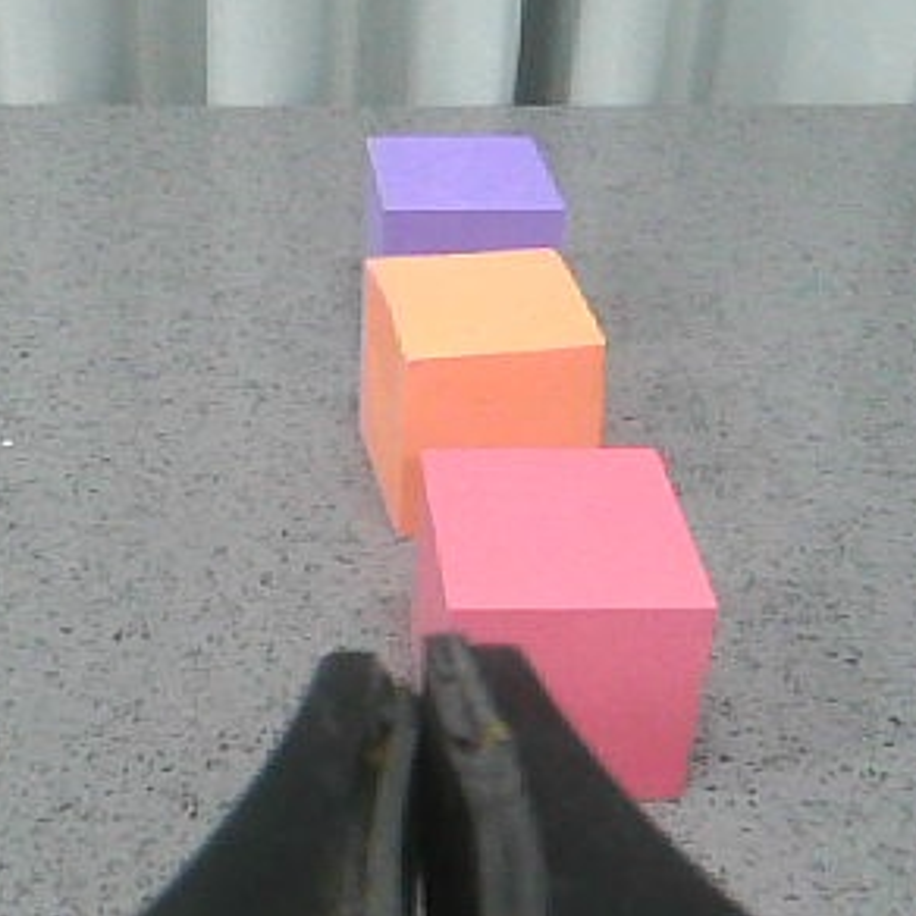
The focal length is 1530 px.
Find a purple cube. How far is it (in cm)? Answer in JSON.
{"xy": [443, 189], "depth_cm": 50.9}
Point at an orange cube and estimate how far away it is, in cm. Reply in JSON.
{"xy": [484, 343], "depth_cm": 42.1}
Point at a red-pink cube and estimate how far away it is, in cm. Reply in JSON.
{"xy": [559, 556], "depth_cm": 34.5}
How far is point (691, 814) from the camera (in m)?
0.363
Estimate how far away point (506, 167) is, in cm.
52.6
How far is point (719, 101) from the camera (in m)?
0.790
